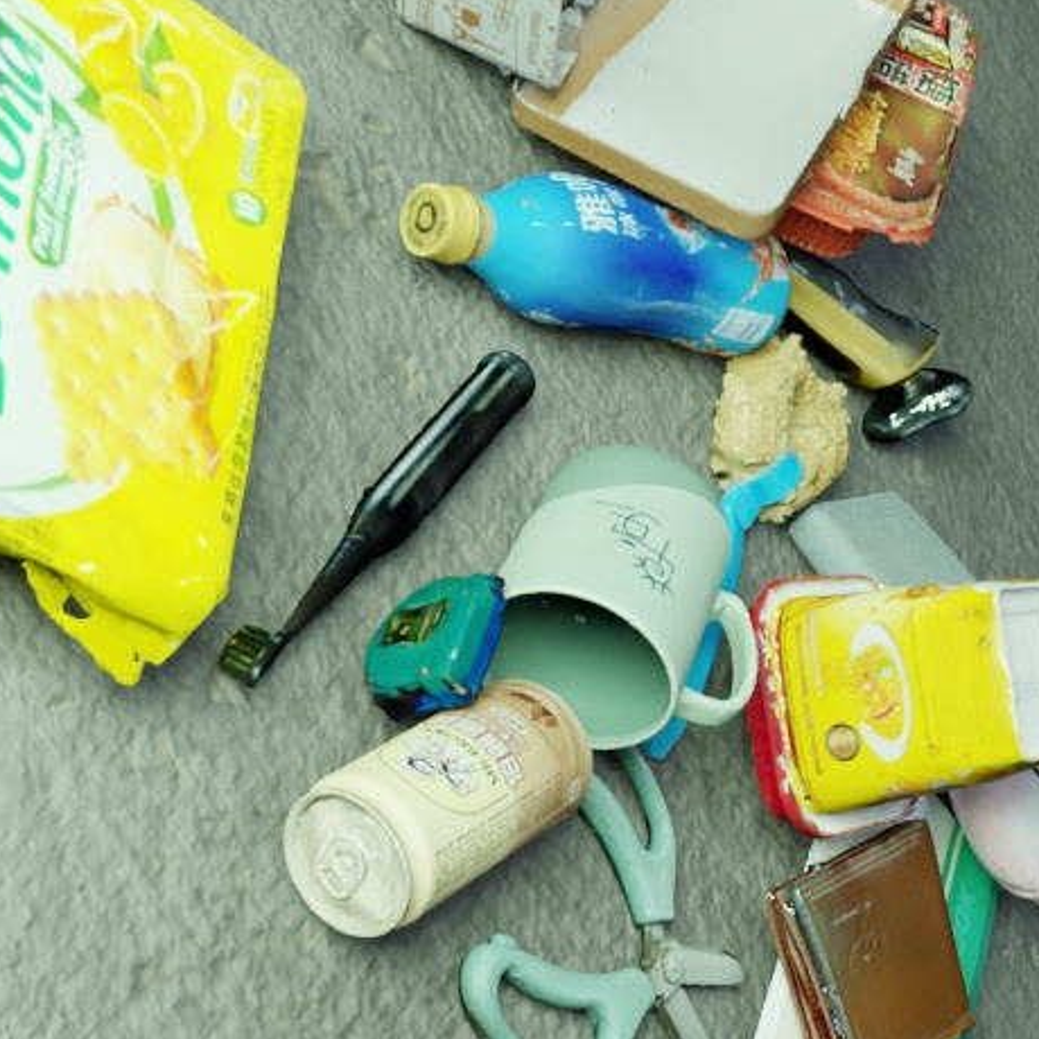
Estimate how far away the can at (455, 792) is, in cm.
74.8
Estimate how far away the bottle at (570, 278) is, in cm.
90.5
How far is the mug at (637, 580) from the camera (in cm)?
83.4
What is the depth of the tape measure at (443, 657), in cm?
76.6
